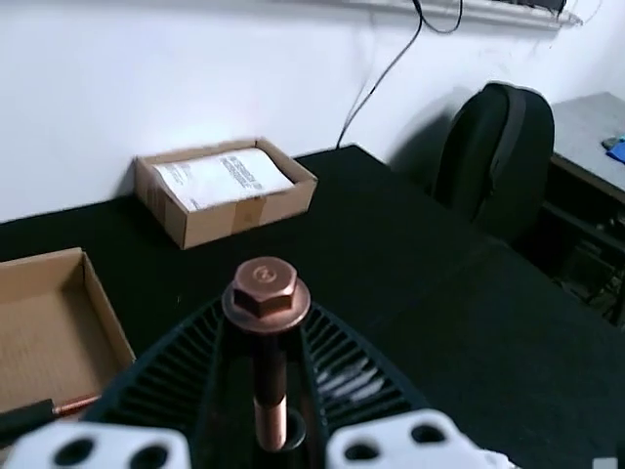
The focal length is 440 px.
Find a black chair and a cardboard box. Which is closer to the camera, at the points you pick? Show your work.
Black chair: pixel (494, 157), depth: about 95.9 cm
Cardboard box: pixel (54, 338), depth: about 34.2 cm
Compare the depths: 34.2 < 95.9
Closer to the camera: cardboard box
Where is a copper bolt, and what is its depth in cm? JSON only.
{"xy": [266, 293], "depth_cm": 10.8}
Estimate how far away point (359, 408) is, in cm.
8.4
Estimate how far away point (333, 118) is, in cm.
70.4
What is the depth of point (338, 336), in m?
0.10
